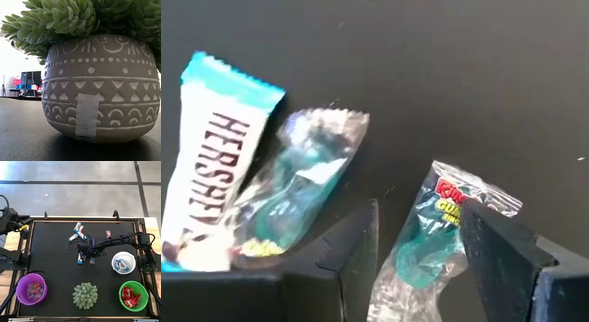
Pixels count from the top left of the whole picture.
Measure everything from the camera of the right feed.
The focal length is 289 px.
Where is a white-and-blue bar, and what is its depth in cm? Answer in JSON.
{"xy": [213, 196], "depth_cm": 10.8}
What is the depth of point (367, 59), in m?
0.10
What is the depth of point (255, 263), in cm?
11.0
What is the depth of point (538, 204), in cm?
11.7
